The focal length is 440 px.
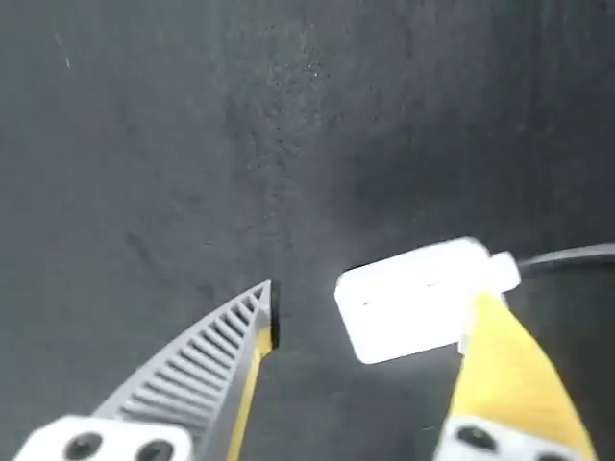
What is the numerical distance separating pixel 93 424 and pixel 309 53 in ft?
0.40

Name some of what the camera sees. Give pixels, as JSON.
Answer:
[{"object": "cable", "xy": [566, 254]}]

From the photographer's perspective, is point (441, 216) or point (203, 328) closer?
point (203, 328)

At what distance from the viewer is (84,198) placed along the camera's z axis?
16.8 cm

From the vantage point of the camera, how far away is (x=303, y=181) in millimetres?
154

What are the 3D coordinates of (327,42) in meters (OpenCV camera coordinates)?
(0.010, -0.060, 0.144)

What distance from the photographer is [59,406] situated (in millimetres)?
189

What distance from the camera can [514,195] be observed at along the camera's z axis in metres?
0.14

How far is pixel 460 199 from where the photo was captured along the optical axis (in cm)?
14.7

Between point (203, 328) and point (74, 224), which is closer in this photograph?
point (203, 328)

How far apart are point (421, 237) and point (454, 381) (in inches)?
2.16

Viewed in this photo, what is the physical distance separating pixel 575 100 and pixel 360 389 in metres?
0.12

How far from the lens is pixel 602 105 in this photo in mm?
135

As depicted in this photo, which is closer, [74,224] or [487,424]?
[487,424]

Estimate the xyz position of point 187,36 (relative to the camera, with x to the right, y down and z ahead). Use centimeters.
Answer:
(-3.8, -6.5, 15.1)

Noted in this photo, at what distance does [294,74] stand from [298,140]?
0.072ft

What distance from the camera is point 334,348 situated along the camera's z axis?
0.16 m

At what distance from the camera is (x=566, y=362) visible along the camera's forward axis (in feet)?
0.50
